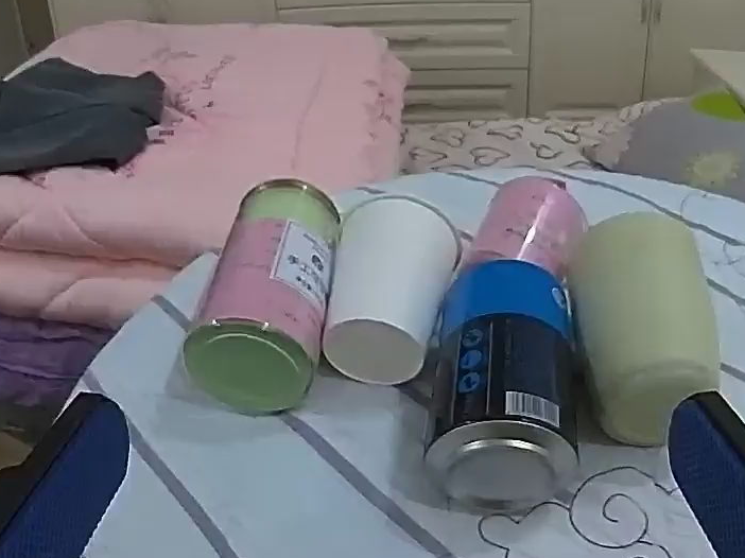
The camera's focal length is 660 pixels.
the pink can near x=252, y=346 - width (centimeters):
6.1
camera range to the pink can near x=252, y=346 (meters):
0.299
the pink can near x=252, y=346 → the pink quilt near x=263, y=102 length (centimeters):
90.7
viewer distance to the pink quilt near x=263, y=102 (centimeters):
115.2
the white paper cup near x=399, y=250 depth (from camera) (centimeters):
34.7
